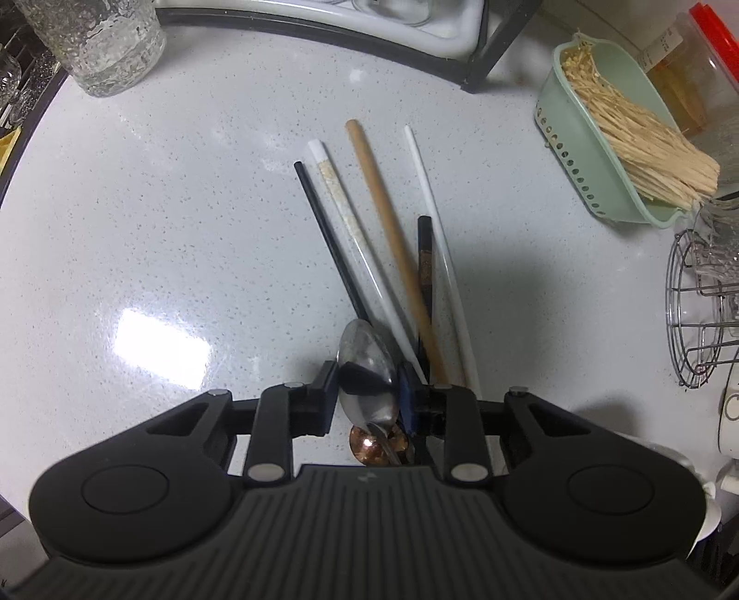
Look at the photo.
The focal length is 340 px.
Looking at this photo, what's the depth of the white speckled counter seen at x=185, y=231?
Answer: 16.6 centimetres
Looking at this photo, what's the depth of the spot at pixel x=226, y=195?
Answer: 17.1 centimetres
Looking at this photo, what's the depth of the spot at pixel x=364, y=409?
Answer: 14.7 centimetres
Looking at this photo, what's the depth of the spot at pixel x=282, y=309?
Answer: 17.2 centimetres
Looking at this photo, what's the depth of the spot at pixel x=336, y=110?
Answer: 18.6 centimetres
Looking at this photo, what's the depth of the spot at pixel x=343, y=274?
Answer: 17.6 centimetres
